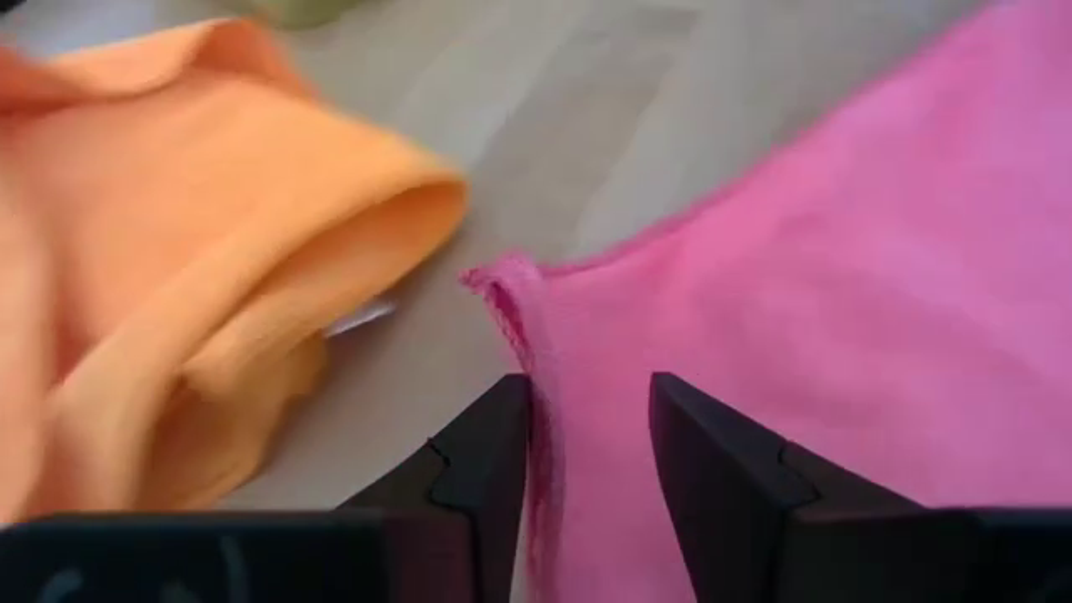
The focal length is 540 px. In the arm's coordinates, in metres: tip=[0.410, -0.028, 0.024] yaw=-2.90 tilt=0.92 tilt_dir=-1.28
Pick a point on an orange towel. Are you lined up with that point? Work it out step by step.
Orange towel: at (218, 211)
Spot straight below the gripper: (588, 445)
Offset right in the image: about -0.096 m
Offset up in the image: about 0.054 m
Image right, in the arm's axes = (cos(yaw), sin(yaw)) = (cos(-2.90), sin(-2.90)) = (-0.971, -0.239)
Image up, in the arm's axes = (-sin(yaw), cos(yaw)) = (0.239, -0.971)
Move = offset right * image right + offset up * image up = -0.096 * (-0.971, -0.239) + 0.054 * (0.239, -0.971) = (0.106, -0.029) m
Goal = tip + move = (0.410, -0.028) + (0.106, -0.029) = (0.516, -0.057) m
Length of the move = sqrt(0.106^2 + (-0.029)^2) = 0.110 m
Lined up (within 0.02 m)? 0.110 >= 0.02, so no
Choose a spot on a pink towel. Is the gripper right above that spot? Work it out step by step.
Pink towel: at (850, 295)
Spot straight below the gripper: (588, 445)
Offset right in the image: about 0.071 m
Offset up in the image: about 0.037 m
Image right, in the arm's axes = (cos(yaw), sin(yaw)) = (cos(-2.90), sin(-2.90)) = (-0.971, -0.239)
Image up, in the arm's axes = (-sin(yaw), cos(yaw)) = (0.239, -0.971)
Move = offset right * image right + offset up * image up = 0.071 * (-0.971, -0.239) + 0.037 * (0.239, -0.971) = (-0.060, -0.053) m
Goal = tip + move = (0.410, -0.028) + (-0.060, -0.053) = (0.350, -0.081) m
Length of the move = sqrt((-0.060)^2 + (-0.053)^2) = 0.080 m
Lined up (within 0.02 m)? 0.080 >= 0.02, so no
